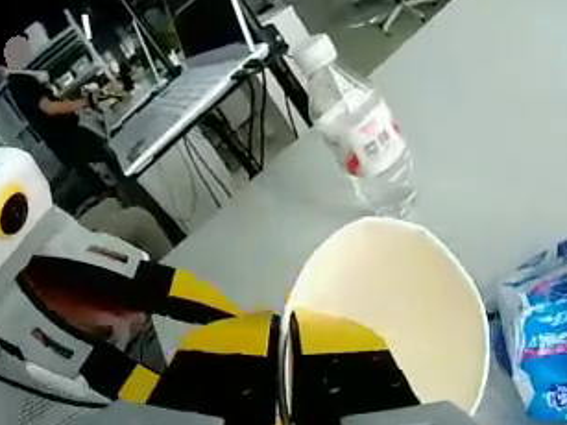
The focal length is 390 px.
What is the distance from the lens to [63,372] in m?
0.152

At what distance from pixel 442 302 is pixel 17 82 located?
255.6 centimetres

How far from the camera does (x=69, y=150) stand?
2.164 metres

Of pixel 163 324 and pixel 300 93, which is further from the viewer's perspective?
pixel 300 93

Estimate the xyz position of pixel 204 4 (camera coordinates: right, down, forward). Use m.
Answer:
(-0.125, -0.320, 0.537)

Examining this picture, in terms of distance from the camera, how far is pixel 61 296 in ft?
0.690

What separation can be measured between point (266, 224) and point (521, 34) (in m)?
0.429

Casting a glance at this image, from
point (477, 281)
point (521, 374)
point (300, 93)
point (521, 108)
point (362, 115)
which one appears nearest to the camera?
point (521, 374)

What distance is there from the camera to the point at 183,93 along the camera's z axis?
57.7 centimetres

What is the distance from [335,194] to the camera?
16.81 inches

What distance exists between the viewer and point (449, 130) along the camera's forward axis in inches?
15.26

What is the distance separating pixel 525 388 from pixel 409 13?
3.399 m

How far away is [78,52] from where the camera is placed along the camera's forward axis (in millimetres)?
3932

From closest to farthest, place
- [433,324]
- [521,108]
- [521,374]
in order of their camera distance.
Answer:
[433,324]
[521,374]
[521,108]

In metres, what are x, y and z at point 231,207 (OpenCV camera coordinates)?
(-0.071, -0.006, 0.540)

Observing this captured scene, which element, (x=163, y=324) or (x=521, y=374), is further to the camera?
(x=163, y=324)

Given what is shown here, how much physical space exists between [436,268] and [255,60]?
0.436 metres

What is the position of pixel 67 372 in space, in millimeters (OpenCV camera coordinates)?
(-98, 80, 152)

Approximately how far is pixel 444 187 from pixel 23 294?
33.2 centimetres

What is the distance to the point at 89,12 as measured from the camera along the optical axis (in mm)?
3810

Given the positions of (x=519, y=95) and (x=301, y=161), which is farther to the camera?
(x=301, y=161)

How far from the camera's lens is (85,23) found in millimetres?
3845

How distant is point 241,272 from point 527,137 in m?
0.318
